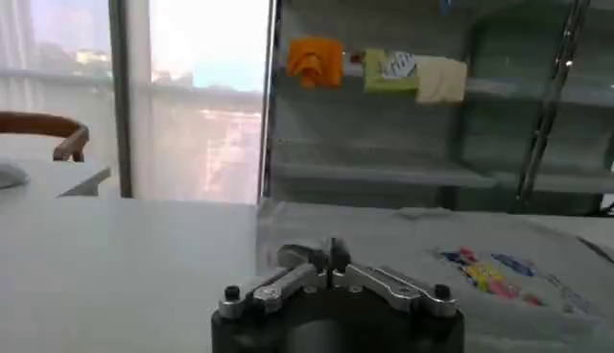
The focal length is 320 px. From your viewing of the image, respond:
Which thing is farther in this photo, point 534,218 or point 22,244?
point 534,218

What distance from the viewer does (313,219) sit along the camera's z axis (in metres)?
0.54

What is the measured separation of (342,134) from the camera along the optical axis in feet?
4.93

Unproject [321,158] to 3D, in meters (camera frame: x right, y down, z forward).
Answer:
(0.055, -0.086, 1.256)

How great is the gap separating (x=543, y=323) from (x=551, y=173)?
1.67 m

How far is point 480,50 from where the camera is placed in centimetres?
144.7

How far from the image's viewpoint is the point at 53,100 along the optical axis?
152.0 centimetres

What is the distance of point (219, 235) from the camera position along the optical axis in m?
0.45

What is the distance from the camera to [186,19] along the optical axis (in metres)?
1.48

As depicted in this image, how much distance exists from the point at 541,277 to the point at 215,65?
1.52m

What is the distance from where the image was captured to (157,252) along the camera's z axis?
390mm

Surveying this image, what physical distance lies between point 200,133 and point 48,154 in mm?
728

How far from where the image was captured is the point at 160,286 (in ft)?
1.08

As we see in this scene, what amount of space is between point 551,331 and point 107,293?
1.484 feet

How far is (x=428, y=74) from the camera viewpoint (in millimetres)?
1102

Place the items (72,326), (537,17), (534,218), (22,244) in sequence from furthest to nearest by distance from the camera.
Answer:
1. (537,17)
2. (534,218)
3. (22,244)
4. (72,326)

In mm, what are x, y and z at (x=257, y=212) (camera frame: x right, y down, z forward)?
(-86, 54, 538)

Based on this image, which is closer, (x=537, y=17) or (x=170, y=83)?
(x=537, y=17)

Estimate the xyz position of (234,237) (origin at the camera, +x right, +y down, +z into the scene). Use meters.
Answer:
(-0.104, 0.080, 0.448)

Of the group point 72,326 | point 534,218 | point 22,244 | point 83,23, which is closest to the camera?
point 72,326

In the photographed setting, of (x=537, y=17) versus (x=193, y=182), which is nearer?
(x=537, y=17)

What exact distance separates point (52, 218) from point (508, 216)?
0.81m

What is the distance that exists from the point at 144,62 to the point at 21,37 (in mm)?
526
